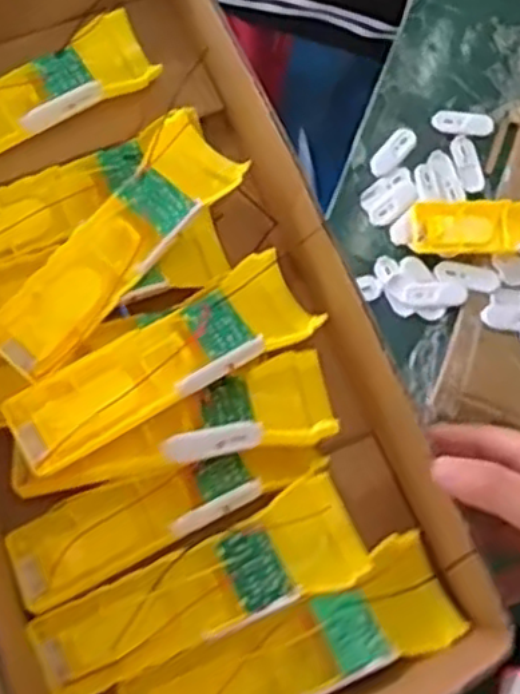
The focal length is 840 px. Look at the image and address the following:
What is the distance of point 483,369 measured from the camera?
665mm

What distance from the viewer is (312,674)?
426mm

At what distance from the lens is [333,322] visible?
431 mm

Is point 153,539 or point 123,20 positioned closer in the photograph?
point 153,539

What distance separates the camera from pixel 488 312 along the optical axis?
673 mm

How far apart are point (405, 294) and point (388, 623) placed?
12.19 inches

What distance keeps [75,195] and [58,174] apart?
0.02 meters

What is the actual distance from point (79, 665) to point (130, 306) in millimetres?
178

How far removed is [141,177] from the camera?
434mm

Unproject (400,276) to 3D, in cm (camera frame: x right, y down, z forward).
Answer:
(11.0, -5.7, 67.8)

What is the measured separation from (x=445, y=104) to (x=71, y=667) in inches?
20.95

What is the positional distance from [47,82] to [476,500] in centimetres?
31.1

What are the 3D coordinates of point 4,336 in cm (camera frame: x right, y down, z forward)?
(-13.0, -0.5, 42.1)

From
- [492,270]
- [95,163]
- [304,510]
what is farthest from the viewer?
[492,270]

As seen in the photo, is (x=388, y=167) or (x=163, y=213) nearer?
(x=163, y=213)

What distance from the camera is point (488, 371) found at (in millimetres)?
665

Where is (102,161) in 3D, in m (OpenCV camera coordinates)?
(-0.089, -0.104, 0.460)

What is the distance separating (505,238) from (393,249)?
0.09m

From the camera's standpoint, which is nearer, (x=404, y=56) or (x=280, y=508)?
(x=280, y=508)

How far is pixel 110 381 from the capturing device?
1.386 feet

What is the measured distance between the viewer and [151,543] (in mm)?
420

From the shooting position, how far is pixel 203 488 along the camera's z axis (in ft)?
1.40

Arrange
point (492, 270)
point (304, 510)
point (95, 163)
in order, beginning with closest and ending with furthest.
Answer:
point (304, 510), point (95, 163), point (492, 270)
